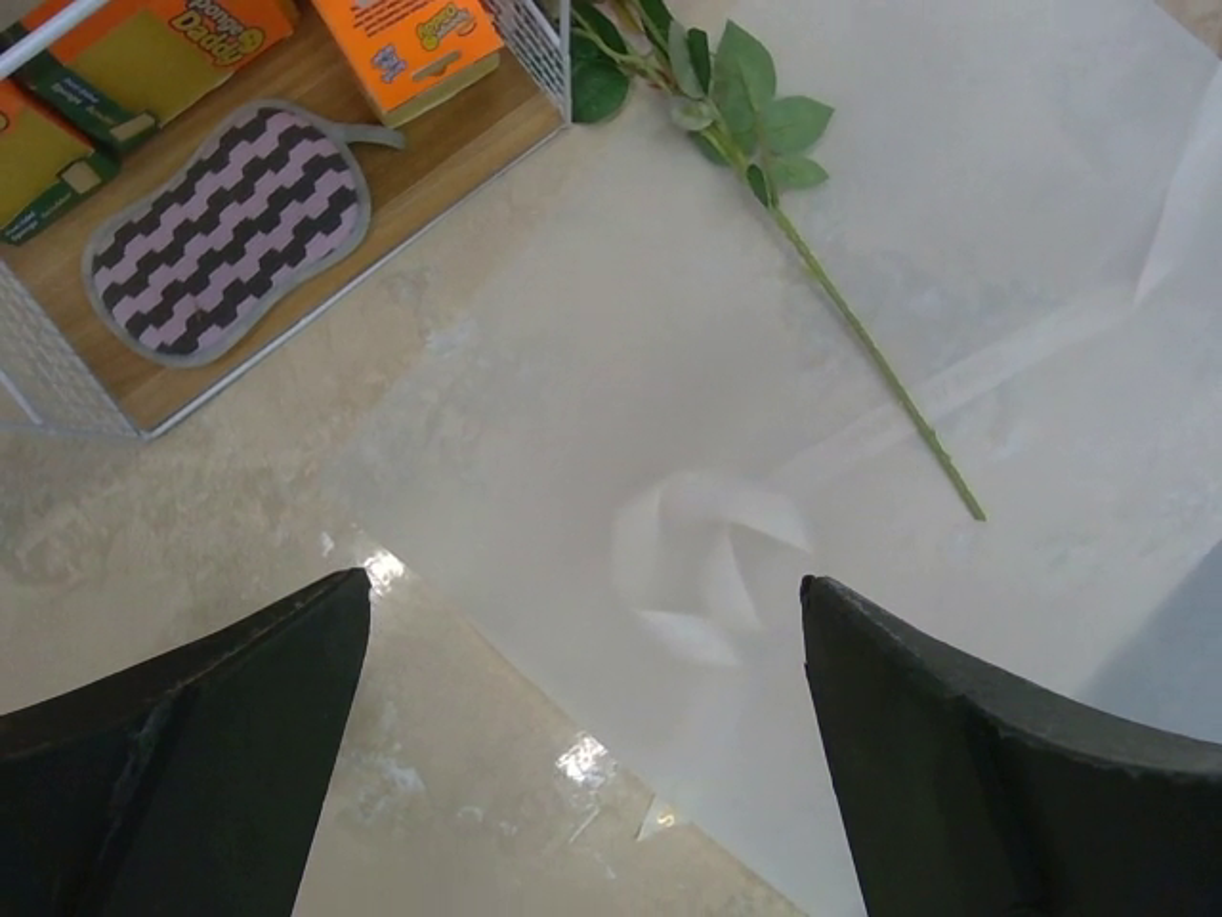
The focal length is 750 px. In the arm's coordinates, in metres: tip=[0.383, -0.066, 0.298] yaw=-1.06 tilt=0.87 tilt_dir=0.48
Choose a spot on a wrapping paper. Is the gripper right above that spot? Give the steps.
Wrapping paper: pixel (652, 438)
Going straight down, the gripper lands at: (582, 521)
Offset right in the image ≈ 0.040 m
Offset up in the image ≈ 0.049 m
Image right, in the arm's axes = (cos(yaw), sin(yaw)) = (cos(-1.06), sin(-1.06)) = (0.489, -0.872)
Image up, in the arm's axes = (-sin(yaw), cos(yaw)) = (0.872, 0.489)
Move = offset right × image right + offset up × image up = 0.040 × (0.489, -0.872) + 0.049 × (0.872, 0.489) = (0.062, -0.011) m
Target = tip + move = (0.383, -0.066) + (0.062, -0.011) = (0.445, -0.077) m
Distance to move = √(0.062² + (-0.011)²) = 0.063 m
Lined up (within 0.02 m)? 0.063 ≥ 0.02, so no
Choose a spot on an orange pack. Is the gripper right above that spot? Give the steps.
Orange pack: pixel (413, 52)
Going straight down, the gripper lands at: (582, 521)
Offset right in the image ≈ -0.085 m
Offset up in the image ≈ 0.235 m
Image right, in the arm's axes = (cos(yaw), sin(yaw)) = (cos(-1.06), sin(-1.06)) = (0.489, -0.872)
Image up, in the arm's axes = (-sin(yaw), cos(yaw)) = (0.872, 0.489)
Move = offset right × image right + offset up × image up = -0.085 × (0.489, -0.872) + 0.235 × (0.872, 0.489) = (0.163, 0.189) m
Target = tip + move = (0.383, -0.066) + (0.163, 0.189) = (0.546, 0.123) m
Distance to move = √(0.163² + 0.189²) = 0.250 m
Lined up (within 0.02 m)? 0.250 ≥ 0.02, so no
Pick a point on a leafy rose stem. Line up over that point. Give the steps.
Leafy rose stem: pixel (638, 65)
Going straight down, the gripper lands at: (582, 521)
Offset right in the image ≈ 0.030 m
Offset up in the image ≈ 0.257 m
Image right, in the arm's axes = (cos(yaw), sin(yaw)) = (cos(-1.06), sin(-1.06)) = (0.489, -0.872)
Image up, in the arm's axes = (-sin(yaw), cos(yaw)) = (0.872, 0.489)
Move = offset right × image right + offset up × image up = 0.030 × (0.489, -0.872) + 0.257 × (0.872, 0.489) = (0.239, 0.100) m
Target = tip + move = (0.383, -0.066) + (0.239, 0.100) = (0.622, 0.034) m
Distance to move = √(0.239² + 0.100²) = 0.259 m
Lined up to begin with (within 0.02 m)? 0.259 ≥ 0.02, so no
